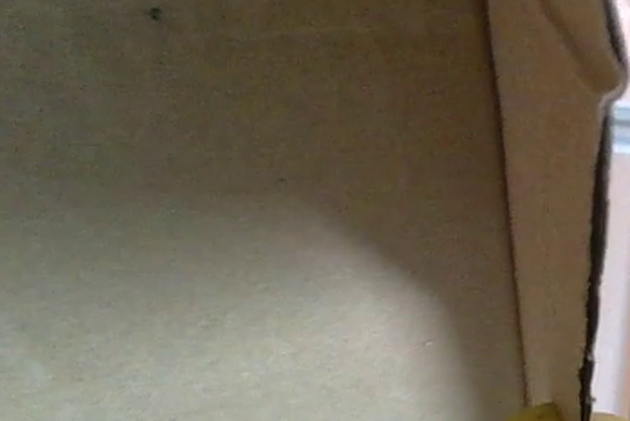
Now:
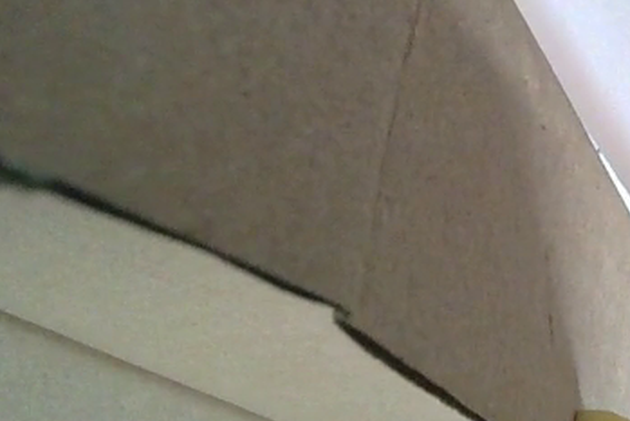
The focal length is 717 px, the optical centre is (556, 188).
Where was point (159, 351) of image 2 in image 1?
out of view
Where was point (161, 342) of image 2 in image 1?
out of view
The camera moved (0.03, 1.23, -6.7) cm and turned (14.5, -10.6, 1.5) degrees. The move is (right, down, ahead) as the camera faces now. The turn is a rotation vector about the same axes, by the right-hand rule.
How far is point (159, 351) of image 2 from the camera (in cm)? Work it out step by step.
Match in image 1: out of view, so can't triangulate
Estimated depth ~ 20.1 cm
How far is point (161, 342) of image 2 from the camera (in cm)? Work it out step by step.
Match in image 1: out of view, so can't triangulate
Estimated depth ~ 19.7 cm
